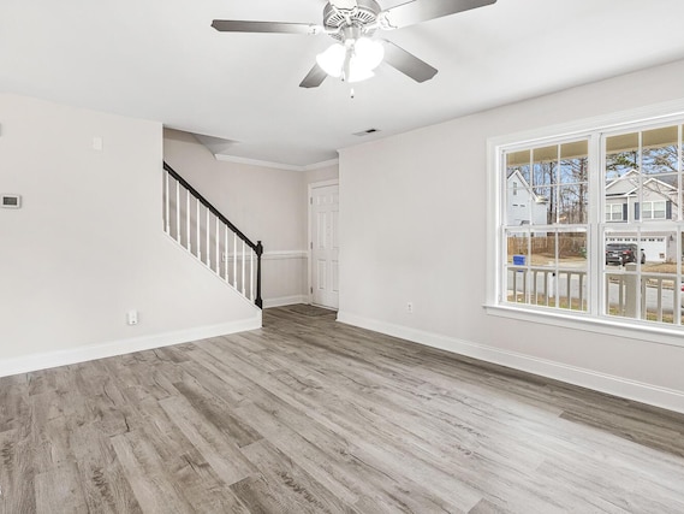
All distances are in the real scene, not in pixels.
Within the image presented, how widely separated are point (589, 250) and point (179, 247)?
4.22 m

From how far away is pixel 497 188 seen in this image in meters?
3.65

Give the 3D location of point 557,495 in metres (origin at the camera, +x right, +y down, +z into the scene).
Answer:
(1.07, 1.19, 1.80)

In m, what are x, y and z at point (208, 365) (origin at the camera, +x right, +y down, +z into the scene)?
(-1.32, 1.07, 3.60)

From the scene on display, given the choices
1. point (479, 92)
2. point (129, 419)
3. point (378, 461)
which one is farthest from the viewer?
point (479, 92)

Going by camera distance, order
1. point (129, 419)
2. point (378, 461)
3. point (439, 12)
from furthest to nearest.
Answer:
point (129, 419) → point (378, 461) → point (439, 12)

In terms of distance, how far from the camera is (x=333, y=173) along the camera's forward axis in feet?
20.4

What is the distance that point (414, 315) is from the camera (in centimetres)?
439

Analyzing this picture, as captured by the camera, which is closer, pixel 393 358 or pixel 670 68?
pixel 670 68

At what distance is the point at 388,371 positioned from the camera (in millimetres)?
3449

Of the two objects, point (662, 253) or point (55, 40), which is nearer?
point (55, 40)

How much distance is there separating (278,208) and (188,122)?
2.59 meters

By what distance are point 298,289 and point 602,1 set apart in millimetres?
5787

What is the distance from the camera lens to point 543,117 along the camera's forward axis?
3266 mm

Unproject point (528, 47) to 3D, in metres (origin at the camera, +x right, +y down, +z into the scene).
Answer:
(1.25, -1.40, 2.41)

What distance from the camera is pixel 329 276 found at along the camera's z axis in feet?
20.9

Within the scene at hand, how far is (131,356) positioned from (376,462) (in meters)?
3.03

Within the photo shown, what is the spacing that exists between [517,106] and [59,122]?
175 inches

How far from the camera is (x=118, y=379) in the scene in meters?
3.24

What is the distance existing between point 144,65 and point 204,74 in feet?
1.38

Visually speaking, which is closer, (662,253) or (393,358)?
(662,253)

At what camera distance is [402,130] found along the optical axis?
14.2ft

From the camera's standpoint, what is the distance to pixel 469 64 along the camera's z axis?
2659 millimetres
